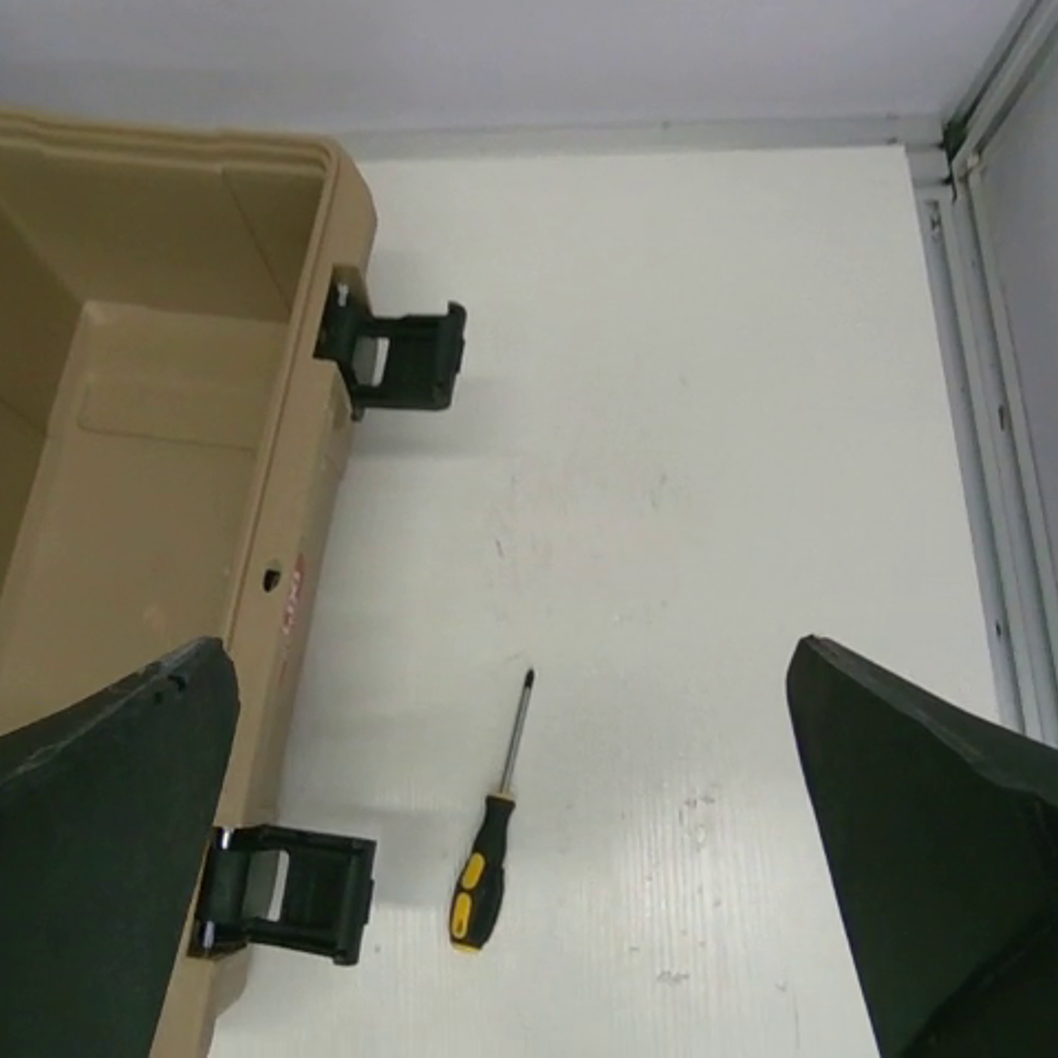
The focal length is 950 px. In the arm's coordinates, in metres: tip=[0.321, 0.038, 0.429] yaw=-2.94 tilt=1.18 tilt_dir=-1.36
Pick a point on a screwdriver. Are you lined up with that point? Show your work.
Screwdriver: pixel (483, 871)
Going straight down, the gripper lands at: (530, 779)
Gap right in the picture ≈ -0.026 m
Gap up in the picture ≈ -0.050 m
Picture right, in the arm's axes = (cos(yaw), sin(yaw)) = (cos(-2.94), sin(-2.94)) = (-0.980, -0.200)
Picture up, in the arm's axes = (-sin(yaw), cos(yaw)) = (0.200, -0.980)
Move = gap right * picture right + gap up * picture up = -0.026 * (-0.980, -0.200) + (-0.050) * (0.200, -0.980) = (0.015, 0.054) m
Target = tip + move = (0.321, 0.038) + (0.015, 0.054) = (0.336, 0.092) m
Distance to move = sqrt(0.015^2 + 0.054^2) = 0.056 m
Lined up (within 0.02 m)? 0.056 >= 0.02, so no
